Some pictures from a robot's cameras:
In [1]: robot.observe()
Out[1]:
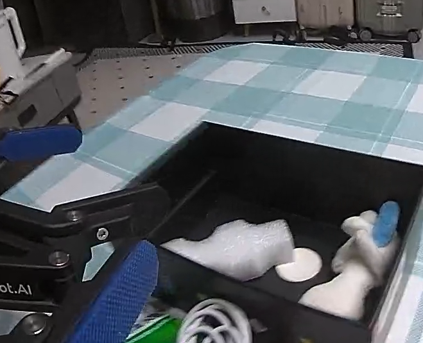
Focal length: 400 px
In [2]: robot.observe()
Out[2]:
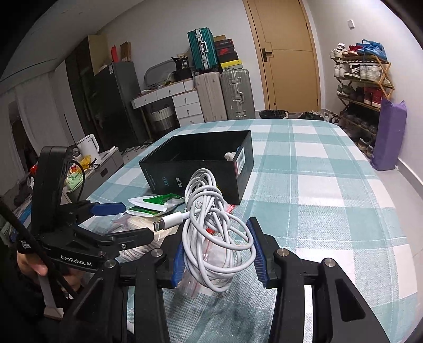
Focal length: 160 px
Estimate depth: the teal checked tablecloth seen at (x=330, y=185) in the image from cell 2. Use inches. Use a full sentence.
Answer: From the lens, the teal checked tablecloth seen at (x=330, y=185) in the image from cell 2 is about 9.2 inches away.
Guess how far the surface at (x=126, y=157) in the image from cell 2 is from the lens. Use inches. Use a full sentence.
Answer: The distance between the camera and the surface at (x=126, y=157) in the image from cell 2 comes out to 80.8 inches.
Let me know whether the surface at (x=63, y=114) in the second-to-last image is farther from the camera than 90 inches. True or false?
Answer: false
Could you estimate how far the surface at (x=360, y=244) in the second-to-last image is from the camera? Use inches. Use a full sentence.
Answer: Measured from the camera, the surface at (x=360, y=244) in the second-to-last image is 8.9 inches away.
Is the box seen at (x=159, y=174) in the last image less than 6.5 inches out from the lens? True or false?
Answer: false
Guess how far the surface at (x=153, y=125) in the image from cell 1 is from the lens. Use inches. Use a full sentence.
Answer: From where the picture was taken, the surface at (x=153, y=125) in the image from cell 1 is about 19.4 inches away.
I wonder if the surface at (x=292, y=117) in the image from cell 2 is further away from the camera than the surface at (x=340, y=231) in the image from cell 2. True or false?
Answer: true
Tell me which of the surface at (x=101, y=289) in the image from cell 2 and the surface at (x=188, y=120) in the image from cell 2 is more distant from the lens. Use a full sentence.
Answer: As for the surface at (x=101, y=289) in the image from cell 2 and the surface at (x=188, y=120) in the image from cell 2, the farther away is the surface at (x=188, y=120) in the image from cell 2.
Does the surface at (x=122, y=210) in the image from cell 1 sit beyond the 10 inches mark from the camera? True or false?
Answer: false
